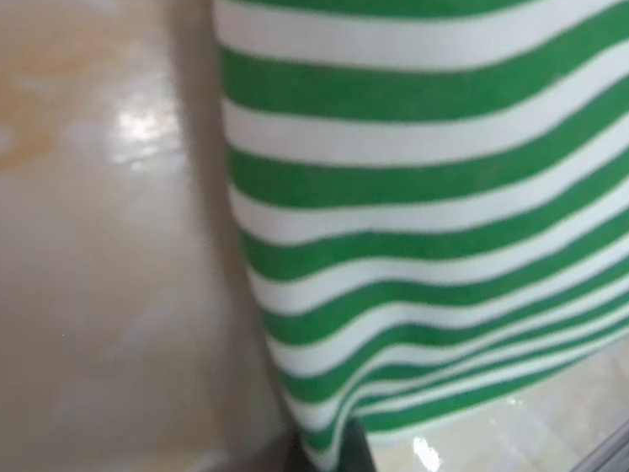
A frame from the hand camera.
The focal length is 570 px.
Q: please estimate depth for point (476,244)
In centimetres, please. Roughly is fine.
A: 8 centimetres
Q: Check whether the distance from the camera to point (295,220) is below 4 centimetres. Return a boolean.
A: false
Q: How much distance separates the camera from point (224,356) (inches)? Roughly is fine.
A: 3 inches
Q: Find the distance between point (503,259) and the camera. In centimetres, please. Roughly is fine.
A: 8 centimetres
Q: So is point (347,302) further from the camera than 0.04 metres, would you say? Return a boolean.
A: true
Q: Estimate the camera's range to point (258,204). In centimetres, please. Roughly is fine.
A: 6 centimetres
